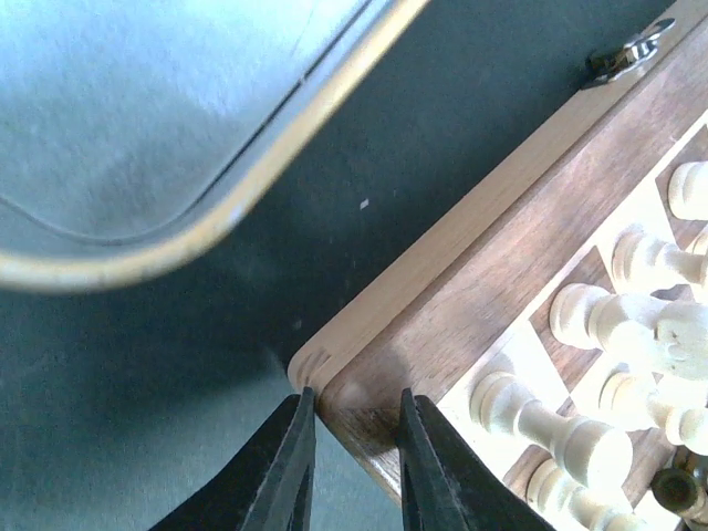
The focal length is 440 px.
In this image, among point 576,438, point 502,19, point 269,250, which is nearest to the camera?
point 576,438

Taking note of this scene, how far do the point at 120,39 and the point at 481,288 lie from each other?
9.2 centimetres

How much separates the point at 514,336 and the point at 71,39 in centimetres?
11.5

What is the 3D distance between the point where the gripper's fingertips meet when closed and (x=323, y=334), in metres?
0.021

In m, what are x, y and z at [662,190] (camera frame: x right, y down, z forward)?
(0.092, -0.023, 0.129)

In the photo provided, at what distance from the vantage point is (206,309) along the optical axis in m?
0.098

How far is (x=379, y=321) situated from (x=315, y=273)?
0.023 meters

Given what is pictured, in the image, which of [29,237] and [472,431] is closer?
[29,237]

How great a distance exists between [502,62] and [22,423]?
0.148 meters

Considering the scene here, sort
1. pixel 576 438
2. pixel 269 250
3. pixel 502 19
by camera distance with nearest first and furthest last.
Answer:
1. pixel 576 438
2. pixel 269 250
3. pixel 502 19

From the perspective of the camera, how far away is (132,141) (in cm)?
8.7

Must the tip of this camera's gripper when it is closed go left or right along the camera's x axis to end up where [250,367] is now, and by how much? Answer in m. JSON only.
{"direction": "left", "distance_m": 0.026}

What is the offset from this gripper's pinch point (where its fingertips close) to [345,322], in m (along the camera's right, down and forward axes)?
(-0.003, -0.020, 0.007)

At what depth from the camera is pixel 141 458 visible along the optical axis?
9.5cm

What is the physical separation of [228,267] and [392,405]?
0.156 ft

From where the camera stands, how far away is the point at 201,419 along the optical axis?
0.100m

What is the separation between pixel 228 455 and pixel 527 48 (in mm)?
141

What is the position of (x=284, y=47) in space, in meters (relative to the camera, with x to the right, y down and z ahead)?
(-0.016, -0.050, 0.098)

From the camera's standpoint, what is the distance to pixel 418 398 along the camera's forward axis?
0.088 m

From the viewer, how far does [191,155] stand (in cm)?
9.2

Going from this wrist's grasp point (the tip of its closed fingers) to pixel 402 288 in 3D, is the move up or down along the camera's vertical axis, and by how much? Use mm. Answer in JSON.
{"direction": "up", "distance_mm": 28}

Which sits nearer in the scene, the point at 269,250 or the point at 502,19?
the point at 269,250

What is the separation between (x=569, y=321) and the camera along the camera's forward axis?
10.7 centimetres

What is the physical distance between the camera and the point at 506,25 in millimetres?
125

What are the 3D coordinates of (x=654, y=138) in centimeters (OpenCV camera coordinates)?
(8.6, -3.7, 12.4)

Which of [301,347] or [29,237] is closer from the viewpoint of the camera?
[29,237]

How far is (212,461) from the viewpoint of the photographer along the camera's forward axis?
0.102 m
